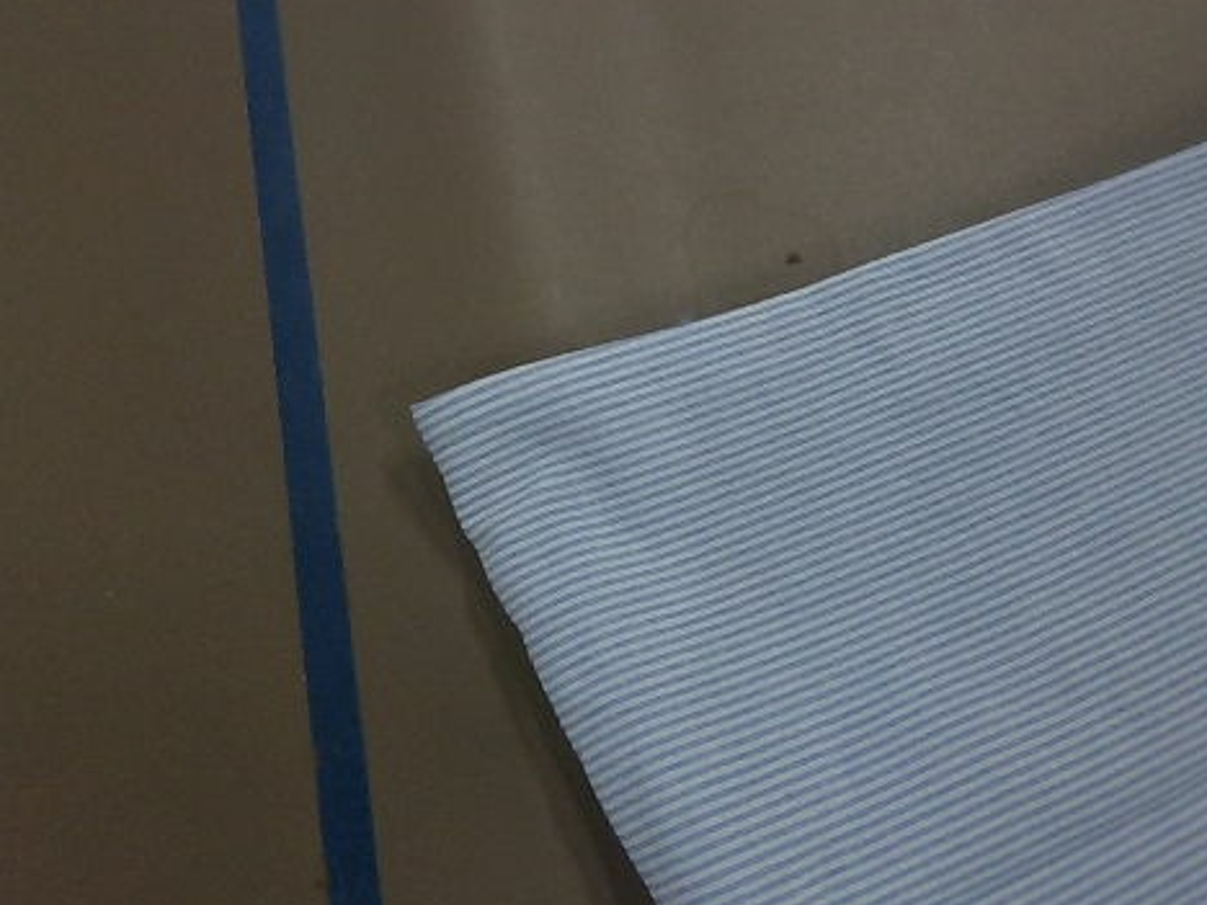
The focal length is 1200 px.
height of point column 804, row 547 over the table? It's 0.0 cm up.
